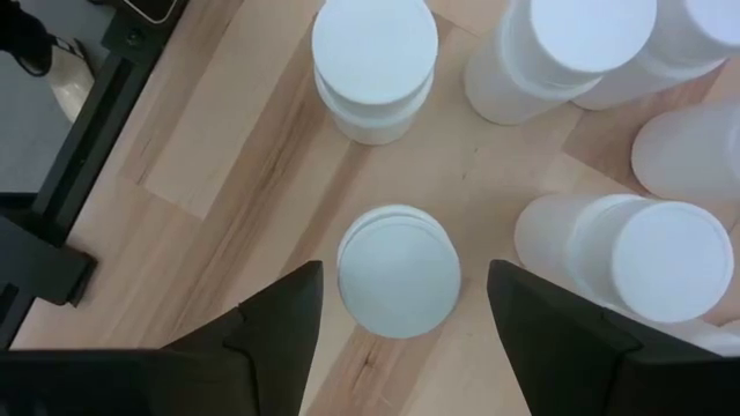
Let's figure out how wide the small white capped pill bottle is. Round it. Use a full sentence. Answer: The span of the small white capped pill bottle from edge to edge is 3 cm.
